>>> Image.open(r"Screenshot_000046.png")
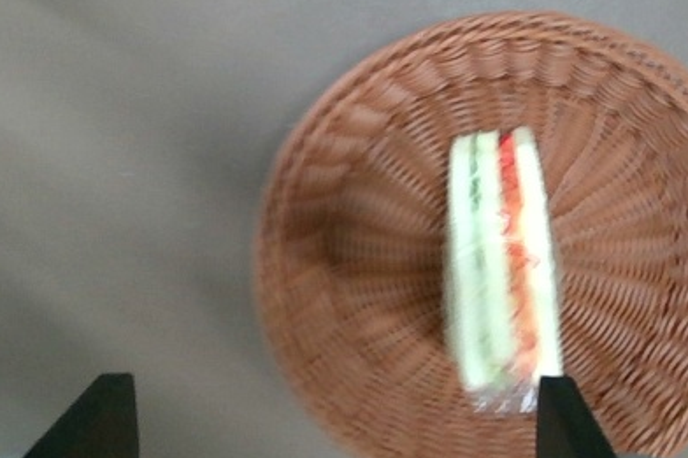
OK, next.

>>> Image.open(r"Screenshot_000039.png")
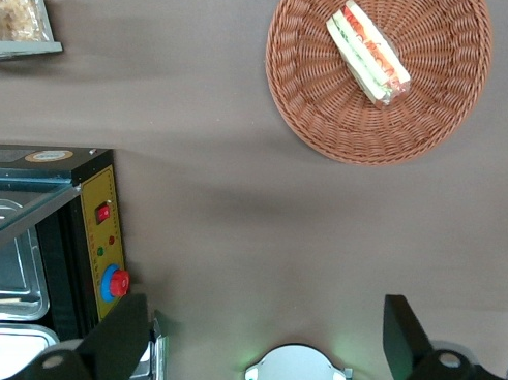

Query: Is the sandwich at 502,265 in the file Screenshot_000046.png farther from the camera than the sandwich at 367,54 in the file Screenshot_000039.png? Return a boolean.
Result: False
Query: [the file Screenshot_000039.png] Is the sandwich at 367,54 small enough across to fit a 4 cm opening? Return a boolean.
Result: False
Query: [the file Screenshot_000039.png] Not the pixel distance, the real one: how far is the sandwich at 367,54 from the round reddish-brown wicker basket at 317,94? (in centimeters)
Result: 11.8
